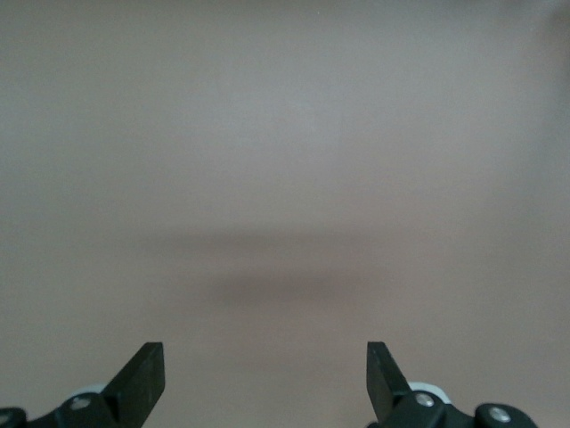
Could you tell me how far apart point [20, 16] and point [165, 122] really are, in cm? 25.2
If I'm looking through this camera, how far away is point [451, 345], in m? 0.611
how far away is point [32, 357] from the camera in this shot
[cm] 58.8
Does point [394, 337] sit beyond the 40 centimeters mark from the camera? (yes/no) yes
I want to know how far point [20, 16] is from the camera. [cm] 50.8
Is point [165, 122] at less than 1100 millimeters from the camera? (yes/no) yes
